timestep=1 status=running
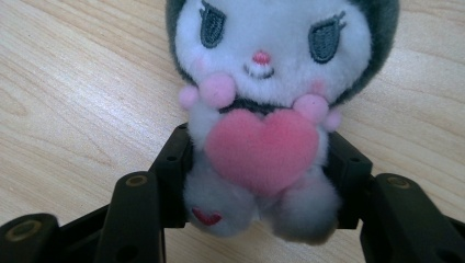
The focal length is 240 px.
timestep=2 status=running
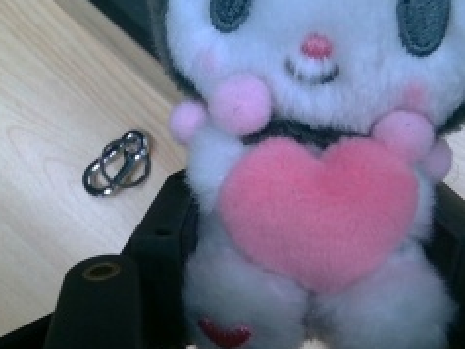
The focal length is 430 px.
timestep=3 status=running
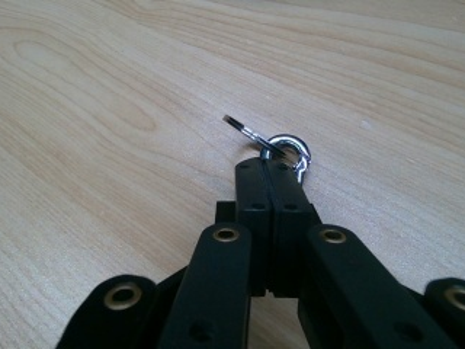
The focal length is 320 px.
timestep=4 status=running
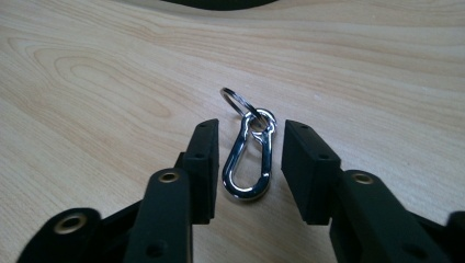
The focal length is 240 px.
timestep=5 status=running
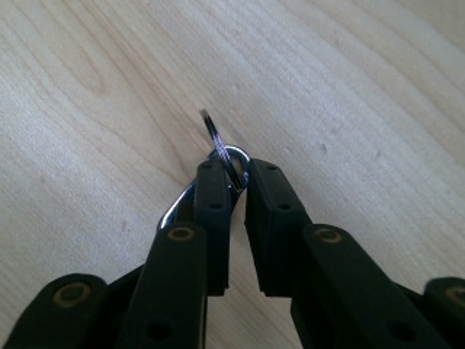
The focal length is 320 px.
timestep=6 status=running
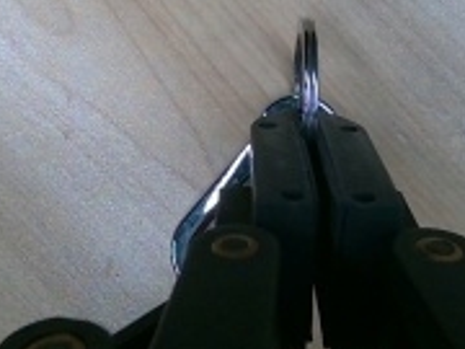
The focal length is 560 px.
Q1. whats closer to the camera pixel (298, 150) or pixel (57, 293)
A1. That would be pixel (298, 150).

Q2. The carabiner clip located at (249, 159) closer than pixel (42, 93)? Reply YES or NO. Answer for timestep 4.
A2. YES

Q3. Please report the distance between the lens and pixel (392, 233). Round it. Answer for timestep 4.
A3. That's 2 inches.

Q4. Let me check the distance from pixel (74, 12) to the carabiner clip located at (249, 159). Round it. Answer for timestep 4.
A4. I get 9 inches.

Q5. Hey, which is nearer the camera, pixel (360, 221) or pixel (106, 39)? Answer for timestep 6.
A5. That's pixel (360, 221).

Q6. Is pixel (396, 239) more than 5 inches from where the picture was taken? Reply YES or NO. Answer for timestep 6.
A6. NO

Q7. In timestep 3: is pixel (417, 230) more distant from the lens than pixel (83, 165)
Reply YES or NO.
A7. NO

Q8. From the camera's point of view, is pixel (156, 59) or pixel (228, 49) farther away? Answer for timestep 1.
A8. Pixel (156, 59) is further.

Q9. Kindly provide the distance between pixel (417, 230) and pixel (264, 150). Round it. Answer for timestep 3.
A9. Best guess: 2 inches.

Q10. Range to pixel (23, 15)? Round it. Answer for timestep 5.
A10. About 4 inches.

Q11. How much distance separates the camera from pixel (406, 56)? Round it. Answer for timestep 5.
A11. It's about 5 inches away.

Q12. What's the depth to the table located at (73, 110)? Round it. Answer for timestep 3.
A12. Somewhere near 6 inches.

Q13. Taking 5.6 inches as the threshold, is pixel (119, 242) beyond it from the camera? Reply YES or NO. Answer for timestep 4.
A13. NO

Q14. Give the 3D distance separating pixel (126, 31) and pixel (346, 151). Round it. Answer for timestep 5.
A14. Close to 4 inches.

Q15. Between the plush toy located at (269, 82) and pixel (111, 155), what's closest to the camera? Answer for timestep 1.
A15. The plush toy located at (269, 82) is the nearer one.

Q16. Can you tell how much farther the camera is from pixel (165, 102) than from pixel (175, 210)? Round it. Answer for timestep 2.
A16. Something like 7 inches.

